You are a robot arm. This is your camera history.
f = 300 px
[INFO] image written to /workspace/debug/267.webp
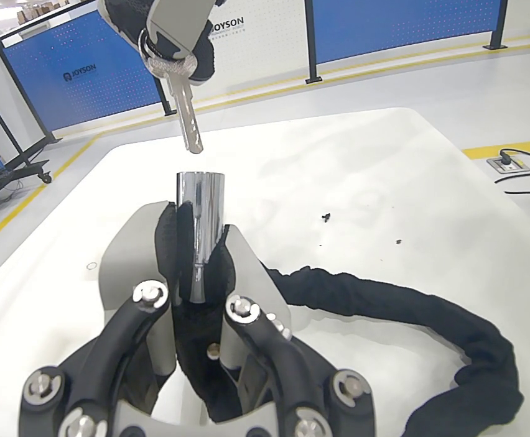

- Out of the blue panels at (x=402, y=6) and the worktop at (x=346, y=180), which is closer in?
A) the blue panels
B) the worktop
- B
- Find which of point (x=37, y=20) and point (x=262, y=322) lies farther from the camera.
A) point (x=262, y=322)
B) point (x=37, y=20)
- B
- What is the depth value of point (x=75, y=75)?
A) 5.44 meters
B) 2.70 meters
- B
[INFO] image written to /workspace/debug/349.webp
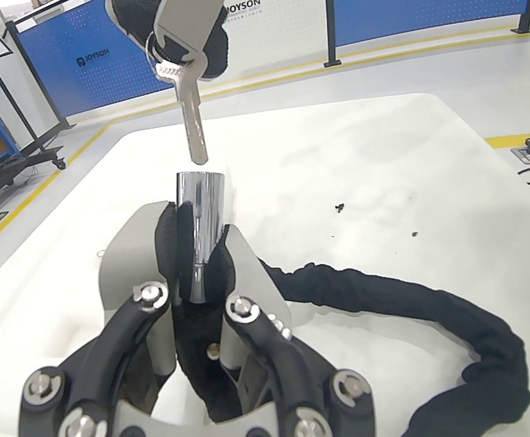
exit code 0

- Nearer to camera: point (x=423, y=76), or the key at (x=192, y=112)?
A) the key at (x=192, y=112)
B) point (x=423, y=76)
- A
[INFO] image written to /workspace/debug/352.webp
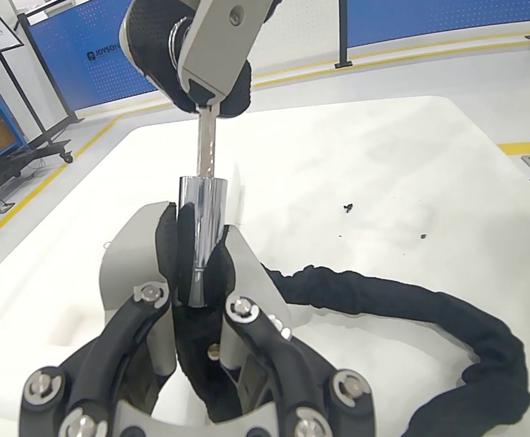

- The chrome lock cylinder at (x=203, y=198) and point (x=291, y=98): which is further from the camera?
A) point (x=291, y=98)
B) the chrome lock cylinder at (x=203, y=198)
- A
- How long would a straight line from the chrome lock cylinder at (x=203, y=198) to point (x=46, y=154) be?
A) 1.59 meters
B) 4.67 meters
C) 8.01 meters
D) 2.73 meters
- D
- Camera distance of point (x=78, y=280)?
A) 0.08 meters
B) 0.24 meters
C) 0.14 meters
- B
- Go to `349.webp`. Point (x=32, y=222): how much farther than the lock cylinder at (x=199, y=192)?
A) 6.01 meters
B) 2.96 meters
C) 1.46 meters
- C
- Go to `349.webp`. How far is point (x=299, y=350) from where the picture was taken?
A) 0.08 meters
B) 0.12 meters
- A
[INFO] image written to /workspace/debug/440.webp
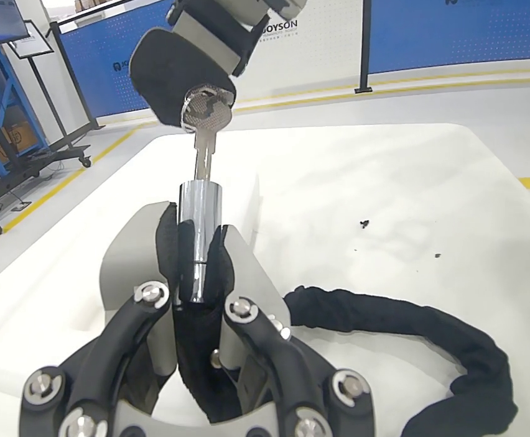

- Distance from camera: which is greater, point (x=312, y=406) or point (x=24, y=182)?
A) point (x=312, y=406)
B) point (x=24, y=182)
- B
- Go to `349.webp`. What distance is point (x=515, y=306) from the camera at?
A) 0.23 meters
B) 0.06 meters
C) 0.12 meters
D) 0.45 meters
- A
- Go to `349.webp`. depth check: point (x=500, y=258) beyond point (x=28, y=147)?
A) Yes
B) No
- B
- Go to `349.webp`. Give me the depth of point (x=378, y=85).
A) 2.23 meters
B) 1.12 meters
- A
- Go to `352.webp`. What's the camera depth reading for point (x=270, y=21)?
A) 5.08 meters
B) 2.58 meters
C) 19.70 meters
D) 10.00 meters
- B
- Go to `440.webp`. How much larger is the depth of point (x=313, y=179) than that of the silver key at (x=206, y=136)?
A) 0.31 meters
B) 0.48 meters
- A
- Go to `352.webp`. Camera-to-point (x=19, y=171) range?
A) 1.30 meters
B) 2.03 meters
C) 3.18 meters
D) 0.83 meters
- B
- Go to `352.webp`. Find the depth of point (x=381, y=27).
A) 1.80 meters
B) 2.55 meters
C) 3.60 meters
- B
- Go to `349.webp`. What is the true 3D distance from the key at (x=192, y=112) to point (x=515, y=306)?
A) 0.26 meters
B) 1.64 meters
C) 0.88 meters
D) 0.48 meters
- A
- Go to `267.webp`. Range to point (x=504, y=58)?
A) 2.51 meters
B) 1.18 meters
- A
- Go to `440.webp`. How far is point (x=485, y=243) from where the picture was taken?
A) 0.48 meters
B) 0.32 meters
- B
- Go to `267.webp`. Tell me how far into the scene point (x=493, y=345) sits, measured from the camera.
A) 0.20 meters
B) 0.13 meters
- A
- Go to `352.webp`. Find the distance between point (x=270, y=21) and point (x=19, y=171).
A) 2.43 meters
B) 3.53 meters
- A
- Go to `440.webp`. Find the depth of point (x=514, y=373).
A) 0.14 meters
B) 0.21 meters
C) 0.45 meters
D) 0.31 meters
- B
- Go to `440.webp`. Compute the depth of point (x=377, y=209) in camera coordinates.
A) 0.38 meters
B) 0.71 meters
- A
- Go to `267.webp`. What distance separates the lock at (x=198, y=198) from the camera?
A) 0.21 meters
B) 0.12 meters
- B
